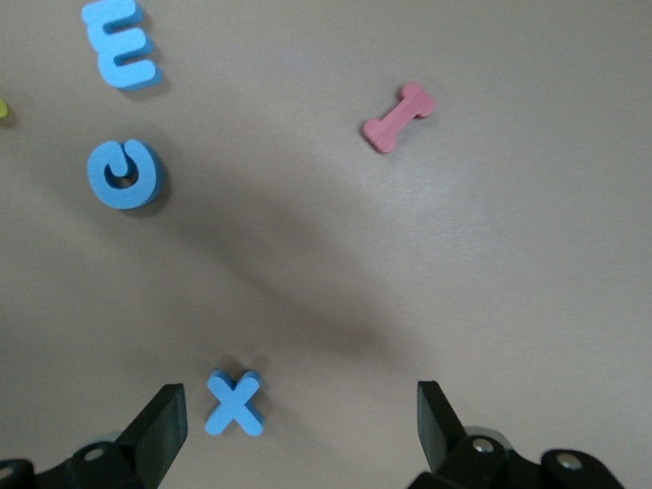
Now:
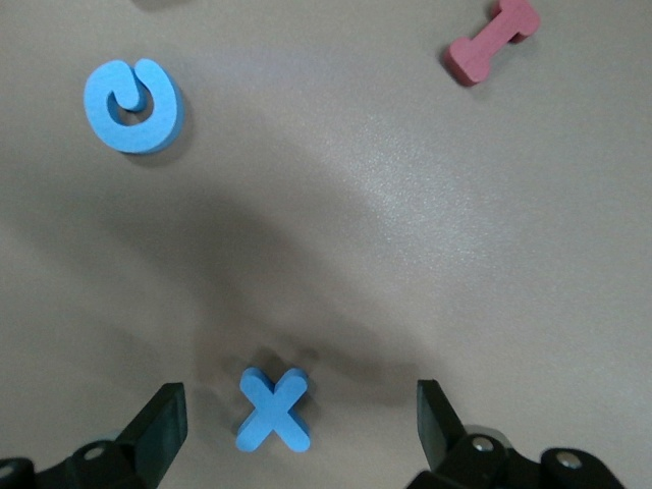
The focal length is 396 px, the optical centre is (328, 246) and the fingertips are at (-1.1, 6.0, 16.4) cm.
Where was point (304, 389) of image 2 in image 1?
[257, 387]
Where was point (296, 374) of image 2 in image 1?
[251, 376]
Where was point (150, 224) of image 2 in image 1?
[139, 260]
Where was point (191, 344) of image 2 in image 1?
[170, 352]
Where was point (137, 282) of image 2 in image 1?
[129, 304]
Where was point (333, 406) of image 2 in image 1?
[283, 400]
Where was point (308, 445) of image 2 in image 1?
[261, 431]
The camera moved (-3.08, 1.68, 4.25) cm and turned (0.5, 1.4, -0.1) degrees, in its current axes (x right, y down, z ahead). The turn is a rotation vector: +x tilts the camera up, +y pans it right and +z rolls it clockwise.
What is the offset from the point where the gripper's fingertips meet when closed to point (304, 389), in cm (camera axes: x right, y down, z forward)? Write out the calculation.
Match in image 1: (257, 387)
Lens distortion: small
Without the rotation = (257, 387) rotated by (-0.5, -1.4, 0.1) degrees = (246, 391)
Shift in x = 246 - 304 = -58 px
Pixels from centre = 246 - 328 = -82 px
Depth = (focal length * move right - pixels from centre * move ahead) / shift = (396 * (-3.08) - (-82) * 4.25) / (-58) = (-1219.68 - (-348.5)) / (-58) = -871.18 / (-58) = 15.0 cm
Right of the camera = (x - centre x) * depth / focal length = (304 - 328) * 15.0 / 396 = -0.9 cm
Down from the camera = (y - centre y) * depth / focal length = (389 - 246) * 15.0 / 396 = 5.4 cm
Offset = (right, down, depth) - fingertips = (-0.9, 5.4, 15.0) - (-1.1, 6.0, 16.4) = (0.2, -0.6, -1.4) cm
Is that point where the fingertips would close? yes
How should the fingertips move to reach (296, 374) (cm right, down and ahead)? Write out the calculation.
Match in image 1: (251, 376)
Lens distortion: small
Without the rotation = (251, 376) rotated by (-0.5, -1.4, 0.1) degrees = (240, 380)
Shift in x = 240 - 296 = -56 px
Pixels from centre = 240 - 328 = -88 px
Depth = (focal length * move right - pixels from centre * move ahead) / shift = (396 * (-3.08) - (-88) * 4.25) / (-56) = (-1219.68 - (-374)) / (-56) = -845.68 / (-56) = 15.1 cm
Right of the camera = (x - centre x) * depth / focal length = (296 - 328) * 15.1 / 396 = -1.2 cm
Down from the camera = (y - centre y) * depth / focal length = (374 - 246) * 15.1 / 396 = 4.9 cm
Offset = (right, down, depth) - fingertips = (-1.2, 4.9, 15.1) - (-1.1, 6.0, 16.4) = (-0.1, -1.1, -1.3) cm
Is that point where the fingertips would close? maybe
